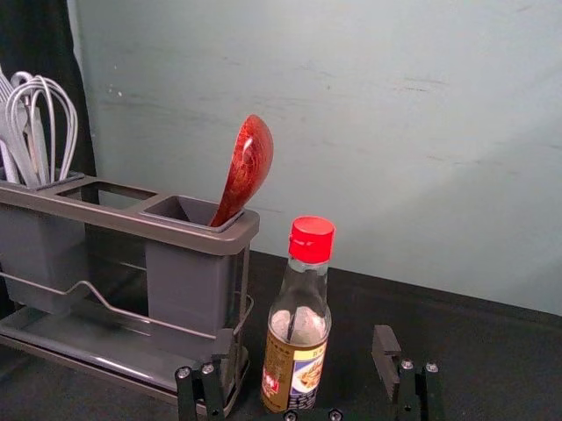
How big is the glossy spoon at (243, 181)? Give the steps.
True size ≈ 6.7 cm
Opposite edges: (233, 215), (263, 122)
Apparent size = √((263 - 233)² + (215 - 122)²) = 98 px
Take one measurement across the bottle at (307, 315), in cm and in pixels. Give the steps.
True size ≈ 4.5 cm
Opposite edges: (269, 311), (330, 318)
Apparent size = √((330 - 269)² + (318 - 311)²) = 61 px
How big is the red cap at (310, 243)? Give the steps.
True size ≈ 3.2 cm
Opposite edges: (307, 262), (315, 217)
Apparent size = √((315 - 307)² + (262 - 217)²) = 46 px
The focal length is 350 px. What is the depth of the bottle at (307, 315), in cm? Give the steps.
Depth = focal length · true size / apparent size = 350 · 4.5 / 61 = 25.8 cm
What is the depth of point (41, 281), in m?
0.292
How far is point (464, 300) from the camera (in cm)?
46.9
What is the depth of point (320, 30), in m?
0.690
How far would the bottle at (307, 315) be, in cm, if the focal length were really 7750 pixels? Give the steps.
Depth = focal length · true size / apparent size = 7750 · 4.5 / 61 = 571.7 cm
